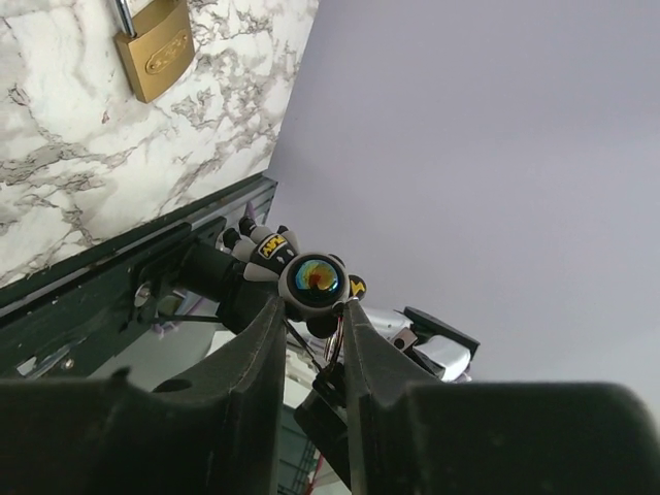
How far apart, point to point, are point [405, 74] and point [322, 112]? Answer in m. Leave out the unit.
0.150

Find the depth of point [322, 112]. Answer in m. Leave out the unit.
0.693

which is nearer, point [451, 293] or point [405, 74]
point [405, 74]

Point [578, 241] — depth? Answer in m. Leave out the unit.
0.681

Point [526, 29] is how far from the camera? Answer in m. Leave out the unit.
0.593

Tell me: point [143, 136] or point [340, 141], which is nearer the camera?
point [143, 136]

